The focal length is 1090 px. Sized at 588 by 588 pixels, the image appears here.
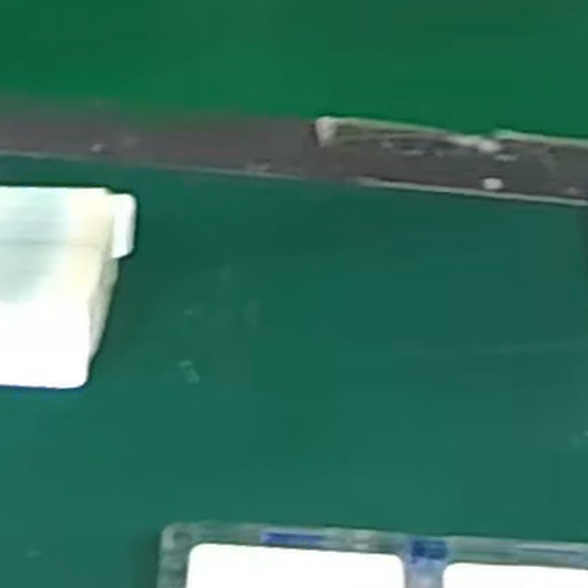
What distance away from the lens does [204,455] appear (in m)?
0.474

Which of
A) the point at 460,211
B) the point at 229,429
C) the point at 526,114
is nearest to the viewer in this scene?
the point at 229,429

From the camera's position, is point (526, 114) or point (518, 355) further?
point (526, 114)

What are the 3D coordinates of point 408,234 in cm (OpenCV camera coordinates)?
(5.5, -2.8, 53.9)

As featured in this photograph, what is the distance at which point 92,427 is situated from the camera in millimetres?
467

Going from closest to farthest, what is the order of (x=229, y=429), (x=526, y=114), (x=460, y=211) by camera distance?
(x=229, y=429), (x=460, y=211), (x=526, y=114)

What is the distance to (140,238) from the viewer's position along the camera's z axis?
20.89 inches

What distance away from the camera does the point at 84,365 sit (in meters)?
0.481

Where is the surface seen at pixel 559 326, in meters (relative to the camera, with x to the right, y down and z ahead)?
(0.123, 0.015, 0.513)

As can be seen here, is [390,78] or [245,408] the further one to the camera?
[390,78]

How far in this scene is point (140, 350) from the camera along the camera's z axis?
49.4cm

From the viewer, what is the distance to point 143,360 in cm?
49.1

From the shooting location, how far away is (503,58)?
1101 millimetres

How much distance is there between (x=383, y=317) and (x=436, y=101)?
652 mm

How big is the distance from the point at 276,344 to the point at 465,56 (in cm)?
67.5

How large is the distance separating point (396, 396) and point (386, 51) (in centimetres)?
68.4

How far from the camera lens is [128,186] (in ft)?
1.832

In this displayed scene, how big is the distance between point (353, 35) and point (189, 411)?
70.3 cm

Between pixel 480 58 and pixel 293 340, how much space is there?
674mm

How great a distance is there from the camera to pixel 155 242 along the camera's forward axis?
530 mm

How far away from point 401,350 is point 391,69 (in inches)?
26.23

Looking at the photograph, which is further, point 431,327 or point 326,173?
point 326,173

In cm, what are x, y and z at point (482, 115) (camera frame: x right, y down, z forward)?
(18.7, -17.6, 112.7)
